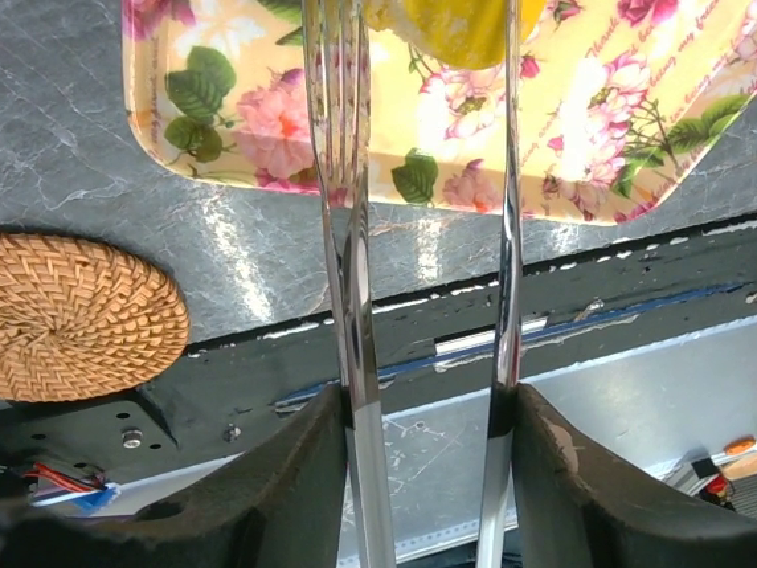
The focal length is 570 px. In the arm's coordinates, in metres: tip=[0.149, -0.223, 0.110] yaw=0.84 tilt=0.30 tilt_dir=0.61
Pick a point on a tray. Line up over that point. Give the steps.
Tray: pixel (643, 69)
Spot straight below the gripper: (347, 150)
Offset right in the image ≈ 0.111 m
Offset up in the image ≈ 0.015 m
Image right, in the arm's axes = (cos(yaw), sin(yaw)) = (cos(0.84), sin(0.84)) = (0.667, 0.745)
Image up, in the arm's axes = (-sin(yaw), cos(yaw)) = (-0.745, 0.667)
Move = offset right × image right + offset up × image up = 0.111 × (0.667, 0.745) + 0.015 × (-0.745, 0.667) = (0.063, 0.093) m
New position = tip + move = (0.149, -0.223) + (0.063, 0.093) = (0.212, -0.130) m
Distance to move = √(0.063² + 0.093²) = 0.112 m
Lined up already (within 0.02 m)? 0.112 ≥ 0.02, so no
